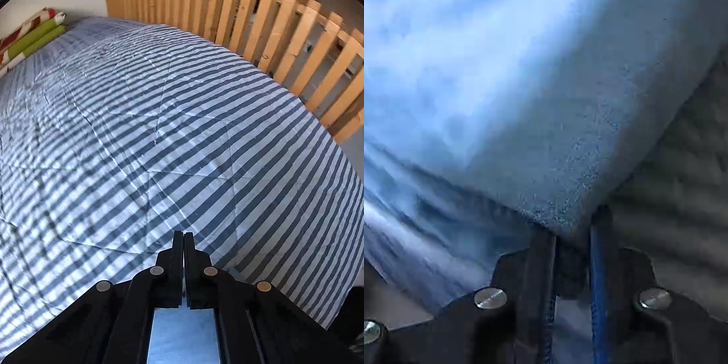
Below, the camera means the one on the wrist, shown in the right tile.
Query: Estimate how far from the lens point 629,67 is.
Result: 15.9 cm
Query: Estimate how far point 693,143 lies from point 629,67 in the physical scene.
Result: 7.2 cm
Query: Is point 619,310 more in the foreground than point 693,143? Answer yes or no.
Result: Yes
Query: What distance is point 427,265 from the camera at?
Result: 19.6 cm
